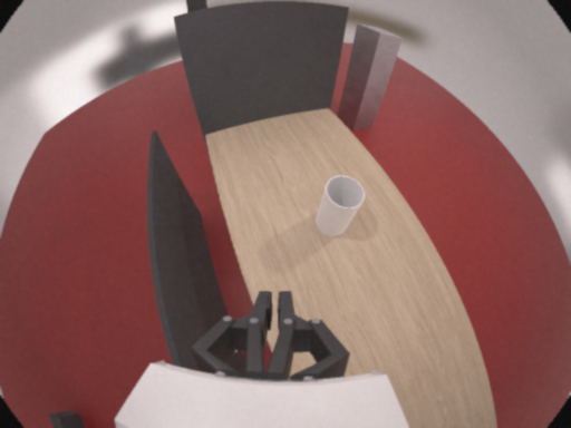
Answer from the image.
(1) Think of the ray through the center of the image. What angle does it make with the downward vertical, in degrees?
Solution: 30
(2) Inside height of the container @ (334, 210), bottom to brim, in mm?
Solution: 158
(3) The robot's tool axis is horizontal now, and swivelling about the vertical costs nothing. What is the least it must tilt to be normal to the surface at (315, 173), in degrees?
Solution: 90
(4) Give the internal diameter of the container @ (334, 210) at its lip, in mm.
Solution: 97
